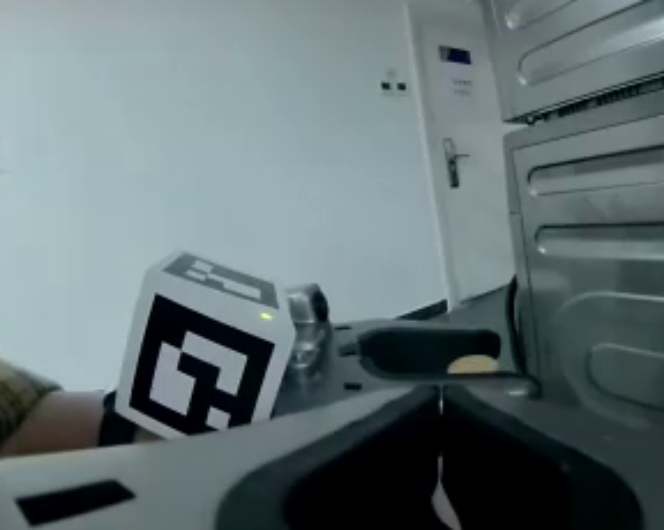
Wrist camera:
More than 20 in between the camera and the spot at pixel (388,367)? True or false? false
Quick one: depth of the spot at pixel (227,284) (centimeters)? 16.3
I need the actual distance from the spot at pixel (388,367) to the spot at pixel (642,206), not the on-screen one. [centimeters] 35.4
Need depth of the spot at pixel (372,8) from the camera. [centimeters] 178.9
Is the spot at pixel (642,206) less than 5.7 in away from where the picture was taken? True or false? false
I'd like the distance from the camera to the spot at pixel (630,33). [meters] 0.242
